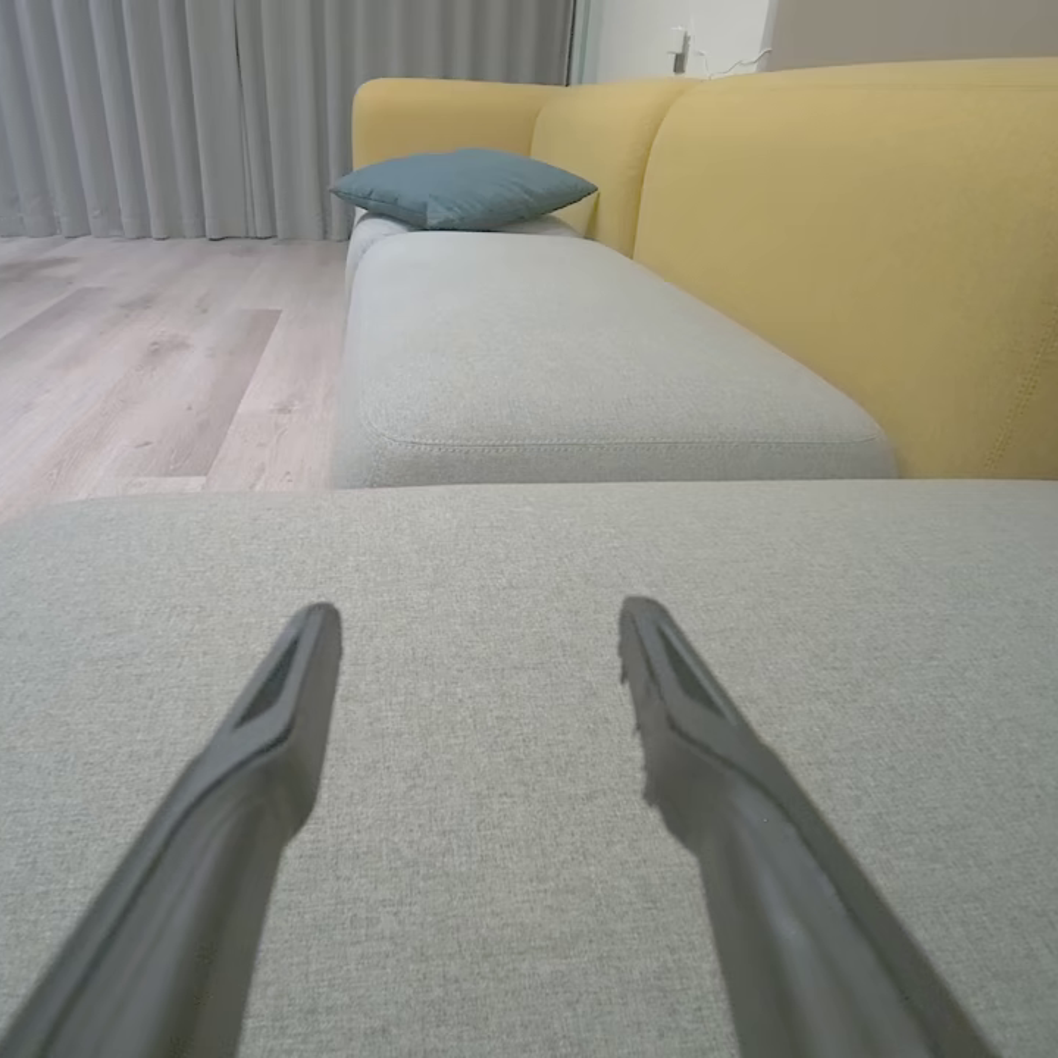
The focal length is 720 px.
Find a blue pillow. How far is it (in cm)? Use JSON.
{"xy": [472, 188], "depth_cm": 159.0}
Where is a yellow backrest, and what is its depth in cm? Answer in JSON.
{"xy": [1027, 237], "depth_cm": 61.0}
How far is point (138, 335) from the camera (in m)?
2.001
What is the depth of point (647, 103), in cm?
153.3
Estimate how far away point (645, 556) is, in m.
0.399
